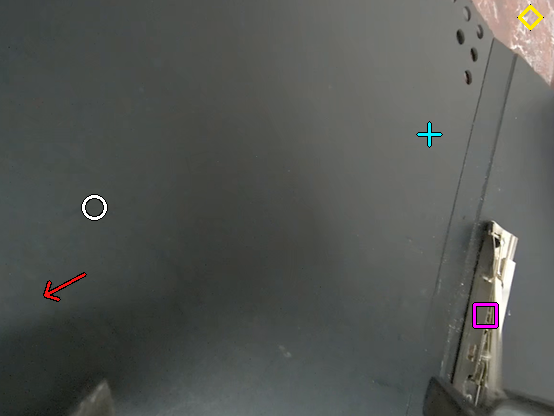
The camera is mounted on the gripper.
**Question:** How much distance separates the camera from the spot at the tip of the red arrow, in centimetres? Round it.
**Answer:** 9 centimetres or so.

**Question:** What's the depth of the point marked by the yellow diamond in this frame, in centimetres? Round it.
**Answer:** 24 centimetres.

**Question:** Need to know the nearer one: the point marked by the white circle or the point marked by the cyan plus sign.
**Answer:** the point marked by the white circle

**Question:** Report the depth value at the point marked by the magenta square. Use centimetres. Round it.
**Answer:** 19 centimetres from the camera.

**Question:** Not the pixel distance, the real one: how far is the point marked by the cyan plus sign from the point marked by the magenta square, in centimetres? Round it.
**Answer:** That's roughly 10 centimetres.

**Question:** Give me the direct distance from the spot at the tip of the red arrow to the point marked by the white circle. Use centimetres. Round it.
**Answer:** They're about 3 centimetres apart.

